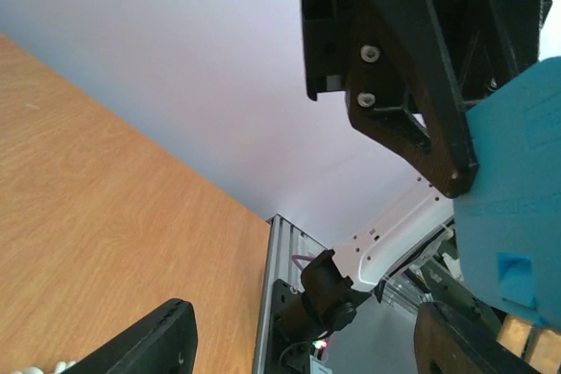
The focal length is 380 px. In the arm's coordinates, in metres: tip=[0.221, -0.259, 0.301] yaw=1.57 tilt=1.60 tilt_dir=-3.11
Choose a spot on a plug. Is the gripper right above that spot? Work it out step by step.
Plug: pixel (547, 219)
Going straight down, the gripper lands at: (305, 319)
Error right in the image ≈ 0.015 m
Error up in the image ≈ -0.009 m, after correcting for the viewing angle (in raw pixels, the point is above the landing spot)
Image right, in the arm's axes = (cos(yaw), sin(yaw)) = (cos(1.57), sin(1.57)) = (0.001, 1.000)
Image up, in the arm's axes = (-sin(yaw), cos(yaw)) = (-1.000, 0.001)
Move = error right × image right + error up × image up = 0.015 × (0.001, 1.000) + (-0.009) × (-1.000, 0.001) = (0.009, 0.015) m
Goal = tip + move = (0.221, -0.259) + (0.009, 0.015) = (0.230, -0.244) m
Distance to move = √(0.009² + 0.015²) = 0.017 m
Lined up (within 0.02 m)? 0.017 < 0.02, so yes
